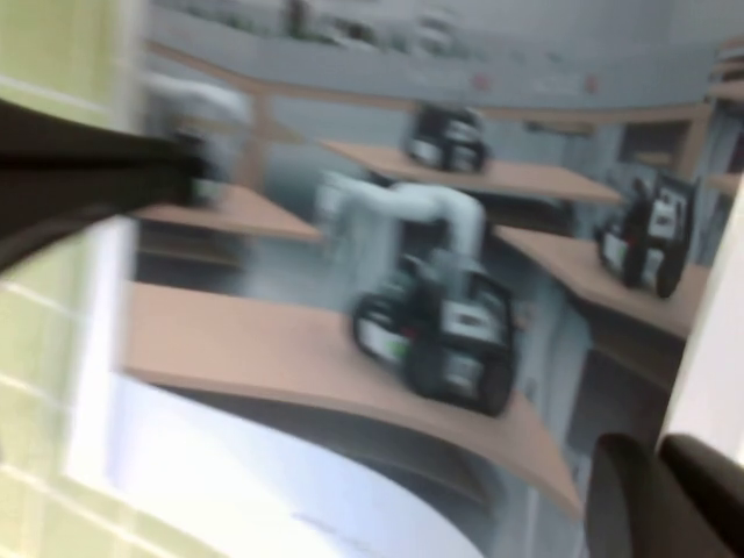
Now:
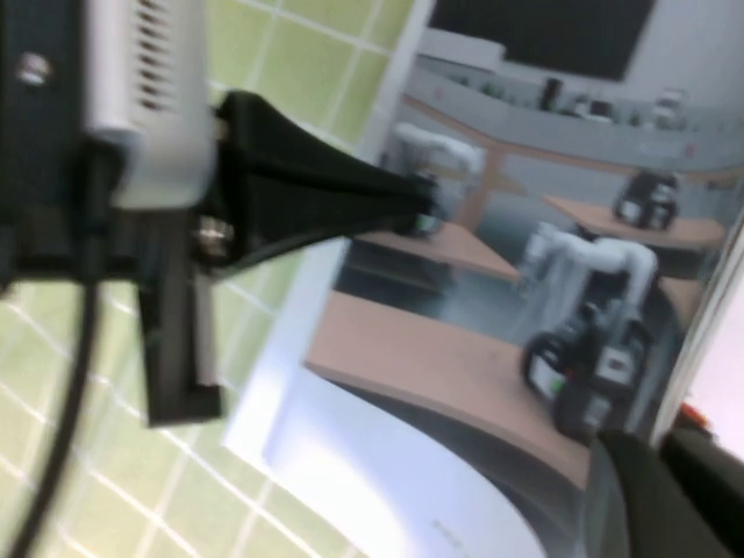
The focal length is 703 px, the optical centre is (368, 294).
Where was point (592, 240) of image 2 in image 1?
[389, 186]
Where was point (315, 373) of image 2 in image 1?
[138, 379]
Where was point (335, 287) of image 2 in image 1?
[133, 277]
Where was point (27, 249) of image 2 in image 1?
out of view
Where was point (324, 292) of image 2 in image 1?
[127, 288]
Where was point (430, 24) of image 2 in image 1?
out of view
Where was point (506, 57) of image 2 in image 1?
out of view
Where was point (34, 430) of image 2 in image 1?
out of view
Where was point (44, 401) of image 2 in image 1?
out of view
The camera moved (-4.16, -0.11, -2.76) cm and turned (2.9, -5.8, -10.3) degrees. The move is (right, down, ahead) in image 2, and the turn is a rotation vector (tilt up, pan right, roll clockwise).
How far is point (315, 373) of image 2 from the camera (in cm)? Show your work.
Same point in image 1: (138, 379)
Lens distortion: small
Without the rotation = (138, 379) rotated by (-2.9, 5.8, 10.3) degrees = (199, 377)
Shift in x = 199 - 315 = -116 px
Pixels from centre = 199 - 368 = -169 px
Depth = (focal length * move right - pixels from centre * move ahead) / shift = (703 * (-4.16) - (-169) * (-2.76)) / (-116) = (-2924.48 - 466.44) / (-116) = -3390.92 / (-116) = 29.2 cm
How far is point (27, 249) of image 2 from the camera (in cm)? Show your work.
Same point in image 1: out of view, so can't triangulate
Depth by eye ~ 16.9 cm
